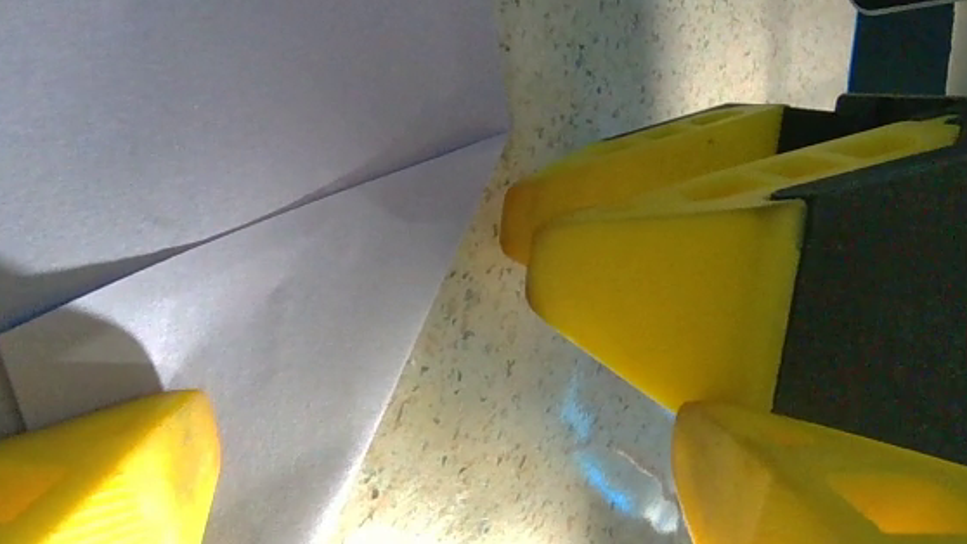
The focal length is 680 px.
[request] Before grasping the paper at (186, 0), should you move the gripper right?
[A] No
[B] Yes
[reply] A
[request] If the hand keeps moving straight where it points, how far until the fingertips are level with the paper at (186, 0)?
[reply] 22 millimetres
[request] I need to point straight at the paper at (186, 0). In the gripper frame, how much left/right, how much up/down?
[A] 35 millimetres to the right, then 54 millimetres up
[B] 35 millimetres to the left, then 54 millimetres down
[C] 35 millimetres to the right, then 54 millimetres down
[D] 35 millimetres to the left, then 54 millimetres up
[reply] D
